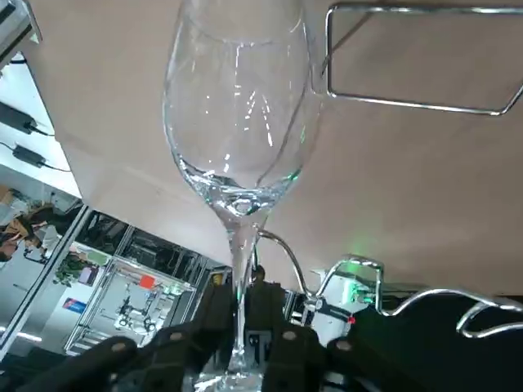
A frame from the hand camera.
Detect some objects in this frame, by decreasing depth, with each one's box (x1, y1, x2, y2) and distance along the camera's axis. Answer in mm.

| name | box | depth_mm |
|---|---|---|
| black power adapter | [12, 145, 47, 168] | 1057 |
| black power adapter | [0, 102, 37, 135] | 791 |

